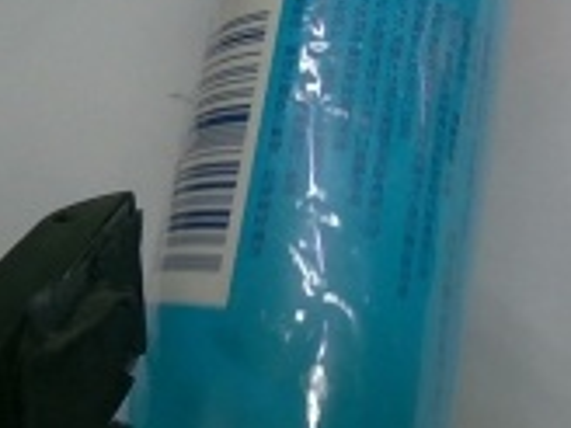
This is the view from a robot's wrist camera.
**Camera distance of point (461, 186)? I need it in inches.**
About 4.9 in

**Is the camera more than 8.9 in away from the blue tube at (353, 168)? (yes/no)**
No

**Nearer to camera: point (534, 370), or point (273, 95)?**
Point (273, 95)

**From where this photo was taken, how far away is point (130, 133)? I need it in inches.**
About 7.6 in

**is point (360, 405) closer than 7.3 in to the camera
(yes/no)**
Yes

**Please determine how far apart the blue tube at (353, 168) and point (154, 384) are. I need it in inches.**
About 1.7 in

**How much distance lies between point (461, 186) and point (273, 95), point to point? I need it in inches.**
About 1.4 in

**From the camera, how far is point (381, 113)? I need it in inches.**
About 4.7 in

